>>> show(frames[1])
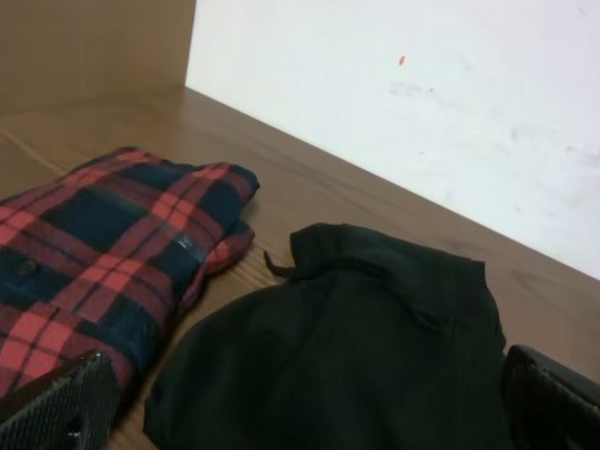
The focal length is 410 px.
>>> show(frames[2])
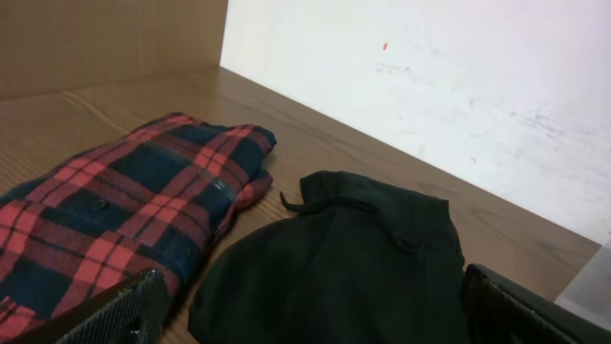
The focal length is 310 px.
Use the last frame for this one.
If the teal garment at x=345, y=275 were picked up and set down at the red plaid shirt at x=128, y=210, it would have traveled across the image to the left.
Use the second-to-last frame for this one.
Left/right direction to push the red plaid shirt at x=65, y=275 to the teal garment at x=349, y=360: right.
